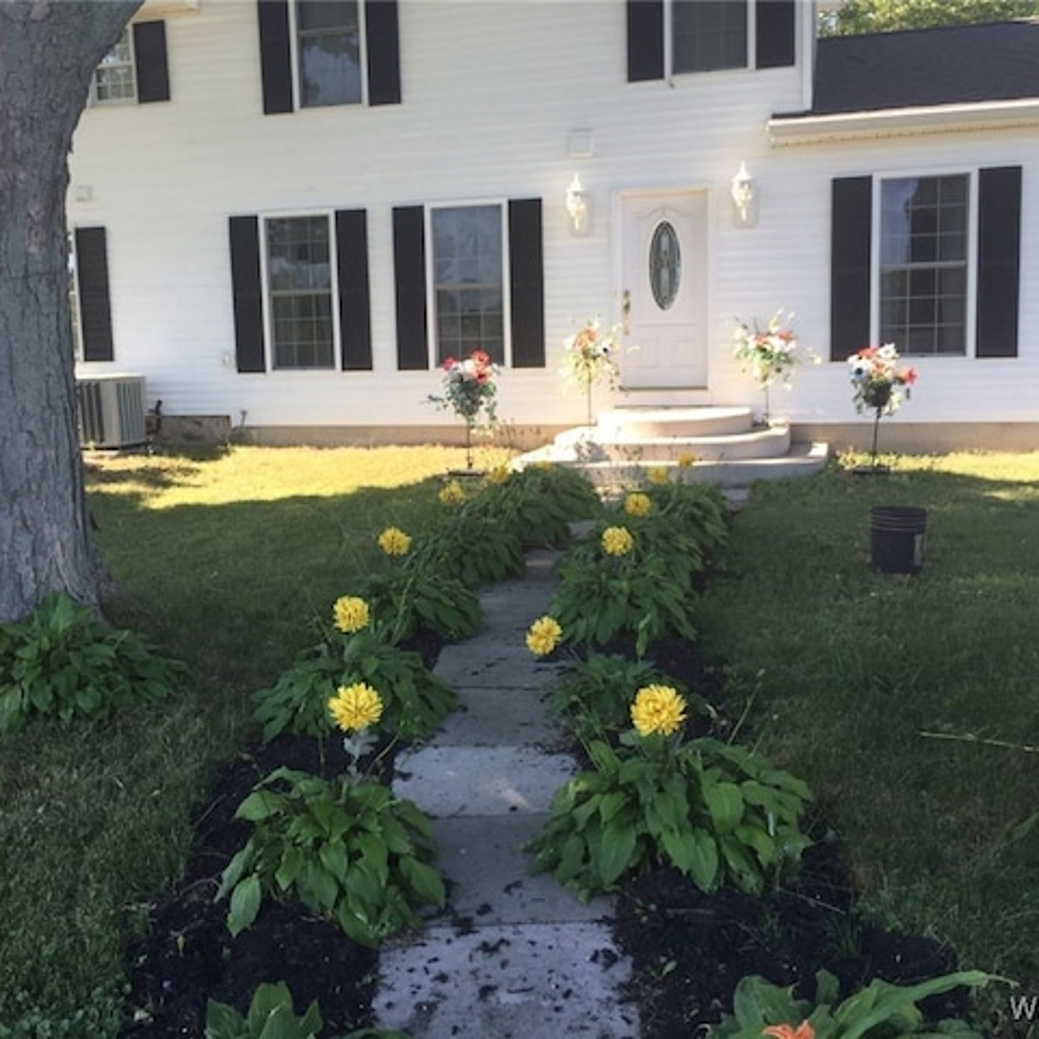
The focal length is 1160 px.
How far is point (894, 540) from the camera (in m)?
5.711
